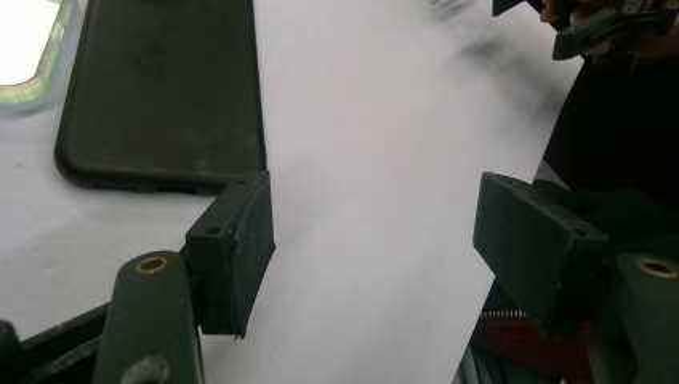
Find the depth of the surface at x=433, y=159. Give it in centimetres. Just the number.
23.2
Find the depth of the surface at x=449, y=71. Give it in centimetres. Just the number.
29.6
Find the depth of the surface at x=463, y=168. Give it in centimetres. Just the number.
24.3
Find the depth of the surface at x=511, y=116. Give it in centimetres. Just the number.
31.3
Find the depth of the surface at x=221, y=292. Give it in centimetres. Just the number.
7.3
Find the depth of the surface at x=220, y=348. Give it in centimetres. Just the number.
12.6
